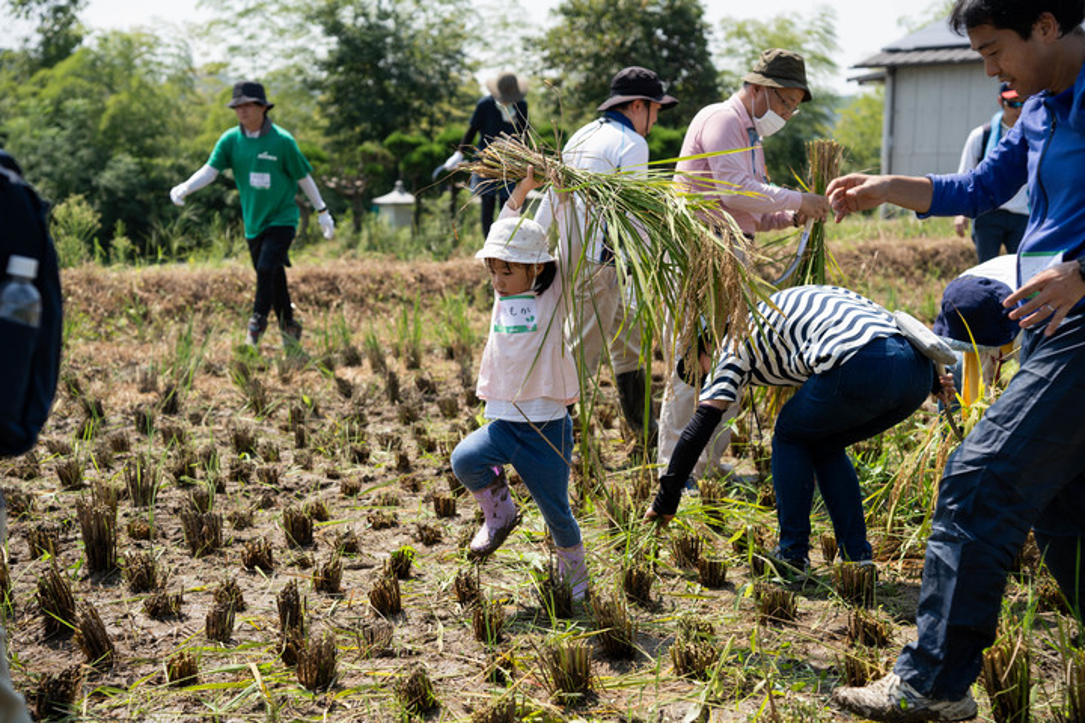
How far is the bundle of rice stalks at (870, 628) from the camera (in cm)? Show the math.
Edges: (847, 628), (892, 628)
Physical size ~ 13.0 cm
Apparent size = 892 - 847 = 45 px
Focal length ~ 960 px
Distance from the camera = focal length * physical size / apparent size = 960 * 13.0 / 45 = 277.3 cm
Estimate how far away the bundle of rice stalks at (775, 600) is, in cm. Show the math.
Edges: (755, 603), (797, 603)
Physical size ~ 12.8 cm
Apparent size = 797 - 755 = 42 px
Distance from the camera = focal length * physical size / apparent size = 960 * 12.8 / 42 = 292.6 cm
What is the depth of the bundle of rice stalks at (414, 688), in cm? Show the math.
Edges: (411, 669), (432, 714)
Physical size ~ 12.6 cm
Apparent size = sqrt((432 - 411)**2 + (714 - 669)**2) = 50 px
Distance from the camera = focal length * physical size / apparent size = 960 * 12.6 / 50 = 241.9 cm
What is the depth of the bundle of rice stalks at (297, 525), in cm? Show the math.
Edges: (297, 507), (297, 547)
Physical size ~ 15.3 cm
Apparent size = 547 - 507 = 40 px
Distance from the camera = focal length * physical size / apparent size = 960 * 15.3 / 40 = 367.2 cm
